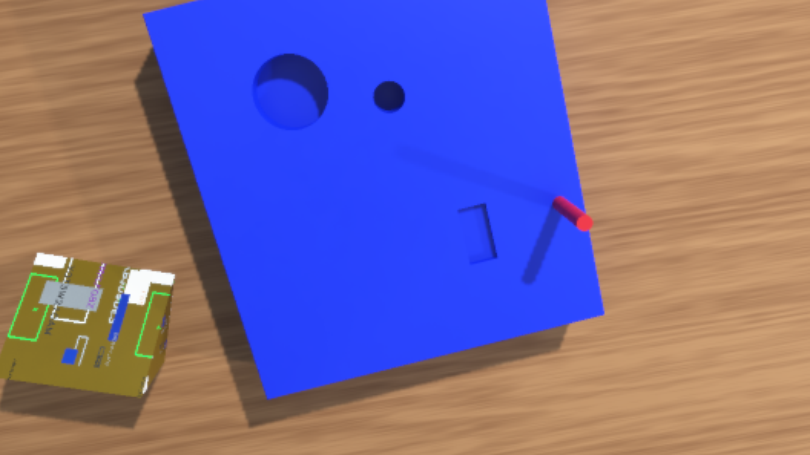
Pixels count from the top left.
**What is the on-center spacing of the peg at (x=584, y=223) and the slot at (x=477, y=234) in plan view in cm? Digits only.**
5

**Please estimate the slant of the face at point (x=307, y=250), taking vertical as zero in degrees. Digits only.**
90

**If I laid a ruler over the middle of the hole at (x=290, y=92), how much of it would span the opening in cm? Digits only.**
4

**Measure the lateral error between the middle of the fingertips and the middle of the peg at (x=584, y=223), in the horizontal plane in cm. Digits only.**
9

